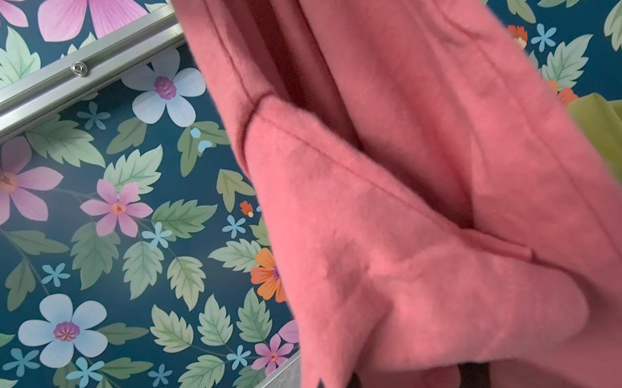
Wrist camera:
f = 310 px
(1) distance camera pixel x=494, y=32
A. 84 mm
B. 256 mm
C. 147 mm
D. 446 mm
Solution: A.
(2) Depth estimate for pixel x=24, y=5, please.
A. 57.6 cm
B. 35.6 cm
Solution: B.
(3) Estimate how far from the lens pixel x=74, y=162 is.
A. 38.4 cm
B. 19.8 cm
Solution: A.
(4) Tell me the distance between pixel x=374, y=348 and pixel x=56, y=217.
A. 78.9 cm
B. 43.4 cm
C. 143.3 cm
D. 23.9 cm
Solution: B.
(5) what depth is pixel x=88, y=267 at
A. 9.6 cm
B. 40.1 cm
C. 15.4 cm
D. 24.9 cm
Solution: B.
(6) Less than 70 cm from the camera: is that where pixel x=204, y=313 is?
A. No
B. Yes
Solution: B.
